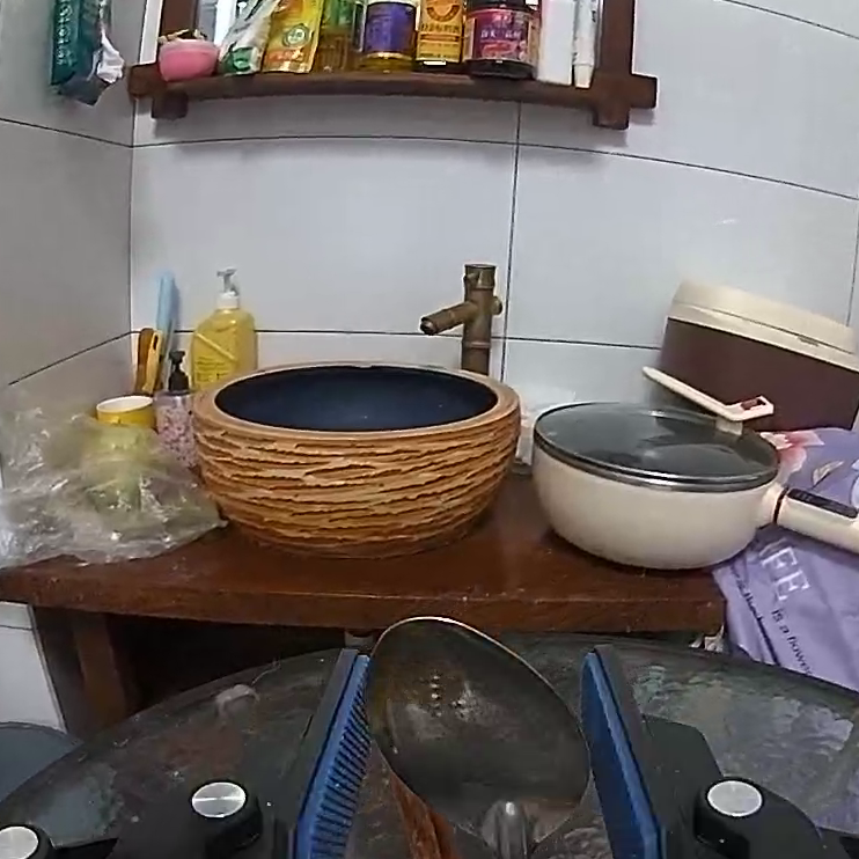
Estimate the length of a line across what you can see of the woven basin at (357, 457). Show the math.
Real span ~ 34.6 cm
Edge pixels: (196, 461), (512, 461)
Apparent span = 512 - 196 = 316 px
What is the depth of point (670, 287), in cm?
106.5
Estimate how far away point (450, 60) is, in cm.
85.0
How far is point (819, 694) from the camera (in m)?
0.547
